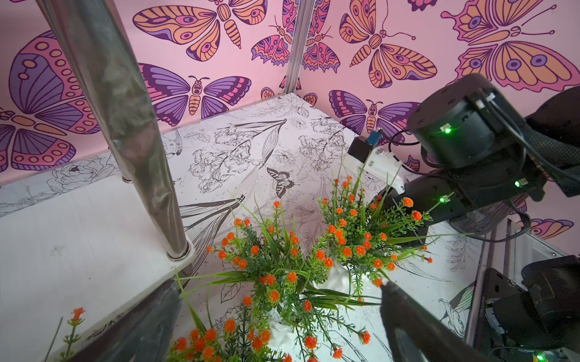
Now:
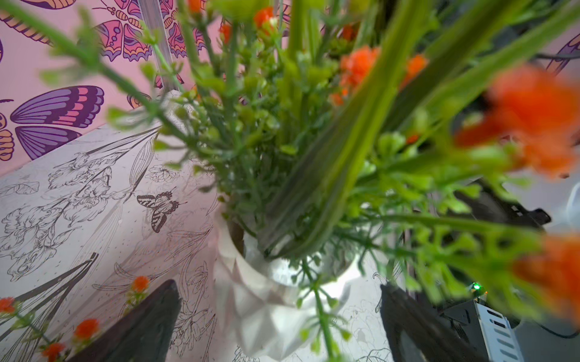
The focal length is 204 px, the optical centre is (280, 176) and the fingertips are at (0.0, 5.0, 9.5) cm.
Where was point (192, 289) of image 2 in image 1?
[301, 244]
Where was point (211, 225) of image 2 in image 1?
[315, 208]
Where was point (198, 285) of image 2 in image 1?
[305, 244]
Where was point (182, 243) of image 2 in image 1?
[296, 212]
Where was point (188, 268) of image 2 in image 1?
[299, 229]
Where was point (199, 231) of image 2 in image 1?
[307, 208]
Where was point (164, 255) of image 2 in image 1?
[284, 214]
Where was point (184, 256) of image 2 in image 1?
[297, 221]
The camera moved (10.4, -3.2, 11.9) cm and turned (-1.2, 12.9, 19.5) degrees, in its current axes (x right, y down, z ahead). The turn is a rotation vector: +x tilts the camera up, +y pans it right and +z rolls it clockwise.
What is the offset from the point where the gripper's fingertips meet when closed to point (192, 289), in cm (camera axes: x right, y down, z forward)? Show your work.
In image 1: (301, 244)
Lens distortion: small
Without the rotation = (301, 244) rotated by (1.2, -12.9, -19.5) degrees = (276, 236)
Disparity in x = 276 - 192 = 84 px
Pixels from centre = 276 - 280 = -4 px
Depth = (focal length · move right - pixels from centre · move ahead) / disparity = (204 · 10.4 - (-4) · 11.9) / 84 = (2121.6 - (-47.6)) / 84 = 2169.2 / 84 = 25.8 cm
Right of the camera ≈ -11.2 cm
Down from the camera ≈ 13.4 cm
Offset = (right, down, depth) - fingertips = (-11.2, 13.4, 25.8) - (0.0, 5.0, 9.5) = (-11.2, 8.4, 16.3) cm
Between the fingers? no
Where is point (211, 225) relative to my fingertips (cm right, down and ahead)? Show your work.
In image 1: (315, 208)
Lens distortion: small
Without the rotation = (315, 208) rotated by (1.2, -12.9, -19.5) degrees = (277, 198)
Disparity in x = 277 - 211 = 66 px
Pixels from centre = 277 - 280 = -3 px
Depth = (focal length · move right - pixels from centre · move ahead) / disparity = (204 · 10.4 - (-3) · 11.9) / 66 = (2121.6 - (-35.7)) / 66 = 2157.3 / 66 = 32.7 cm
Right of the camera ≈ -11.1 cm
Down from the camera ≈ 7.4 cm
Offset = (right, down, depth) - fingertips = (-11.1, 7.4, 32.7) - (0.0, 5.0, 9.5) = (-11.1, 2.4, 23.2) cm
Between the fingers? no
